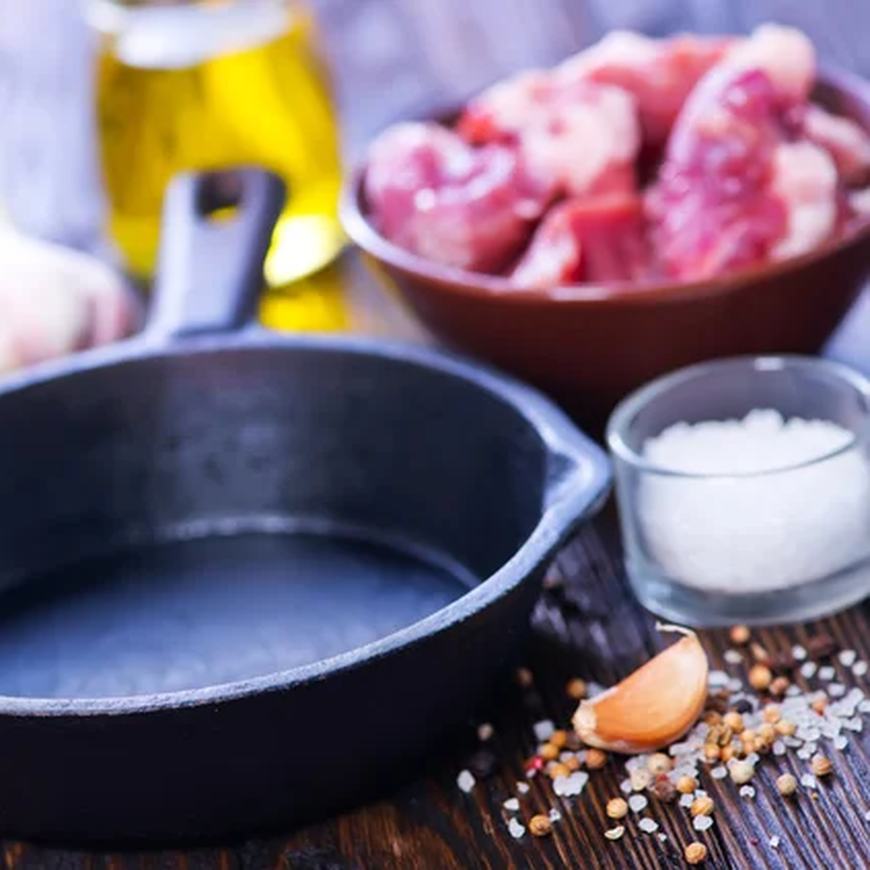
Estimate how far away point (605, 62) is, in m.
0.715
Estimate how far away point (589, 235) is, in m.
0.691
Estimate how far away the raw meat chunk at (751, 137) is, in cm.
68.4
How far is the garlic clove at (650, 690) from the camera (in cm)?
61.7
